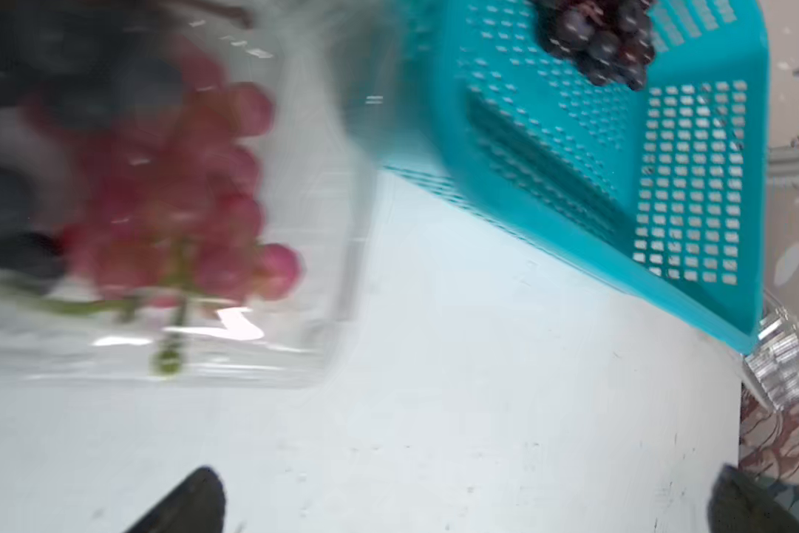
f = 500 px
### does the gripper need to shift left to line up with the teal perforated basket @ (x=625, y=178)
No.

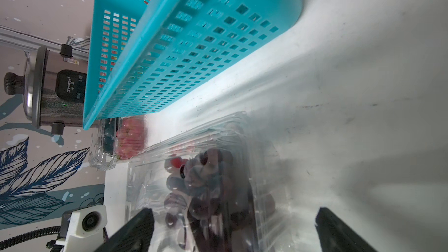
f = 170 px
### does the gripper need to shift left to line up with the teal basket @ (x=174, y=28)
Yes.

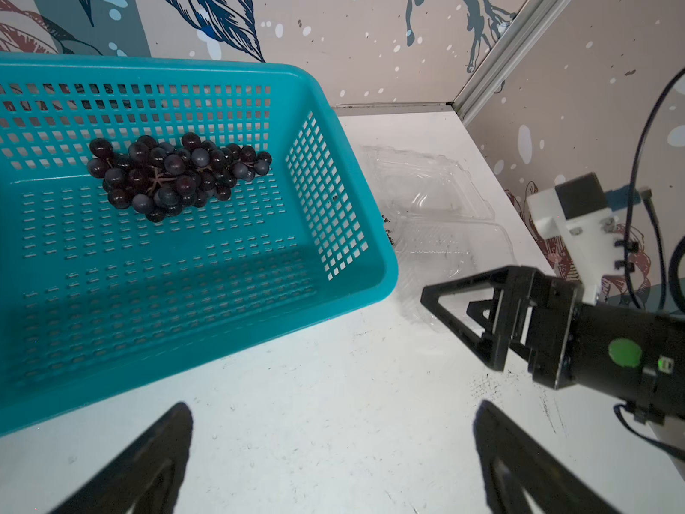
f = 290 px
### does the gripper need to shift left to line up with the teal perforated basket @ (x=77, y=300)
Yes.

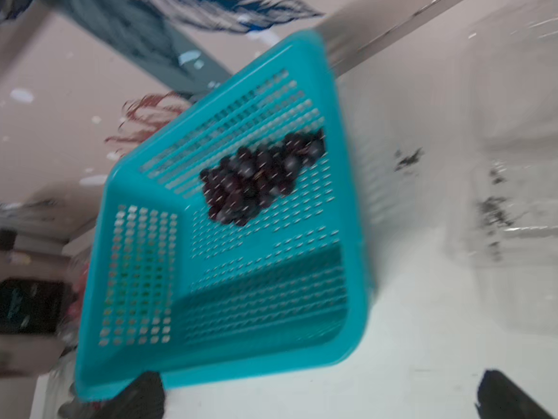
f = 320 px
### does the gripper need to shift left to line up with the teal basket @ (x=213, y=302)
Yes.

